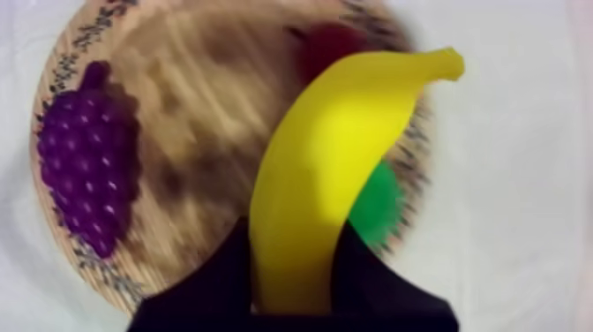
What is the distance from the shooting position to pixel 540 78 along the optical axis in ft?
0.88

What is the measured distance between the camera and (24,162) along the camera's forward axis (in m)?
0.20

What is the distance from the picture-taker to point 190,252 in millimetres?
236

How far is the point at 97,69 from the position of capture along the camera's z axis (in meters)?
0.19

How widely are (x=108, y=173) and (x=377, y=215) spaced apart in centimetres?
16.4

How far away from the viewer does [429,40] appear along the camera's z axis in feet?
0.80

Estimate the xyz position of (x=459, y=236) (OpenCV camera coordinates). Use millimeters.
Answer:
(132, 60, 272)

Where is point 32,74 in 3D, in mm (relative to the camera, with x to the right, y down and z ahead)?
(-215, -73, 198)

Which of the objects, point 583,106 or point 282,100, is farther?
point 583,106

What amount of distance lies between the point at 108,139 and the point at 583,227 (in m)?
0.47

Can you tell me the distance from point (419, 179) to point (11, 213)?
33.4 centimetres

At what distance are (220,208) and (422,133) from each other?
156 millimetres

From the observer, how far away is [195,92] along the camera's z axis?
224 millimetres

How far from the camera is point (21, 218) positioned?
0.21 meters

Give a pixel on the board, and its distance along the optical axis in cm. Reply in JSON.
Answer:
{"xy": [204, 106], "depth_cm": 22.7}

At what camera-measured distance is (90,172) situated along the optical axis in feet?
0.58

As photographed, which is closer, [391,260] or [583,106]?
[391,260]

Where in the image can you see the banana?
(340, 168)

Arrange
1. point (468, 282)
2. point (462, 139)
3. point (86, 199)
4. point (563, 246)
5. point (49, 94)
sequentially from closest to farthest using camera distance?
point (86, 199), point (49, 94), point (462, 139), point (468, 282), point (563, 246)
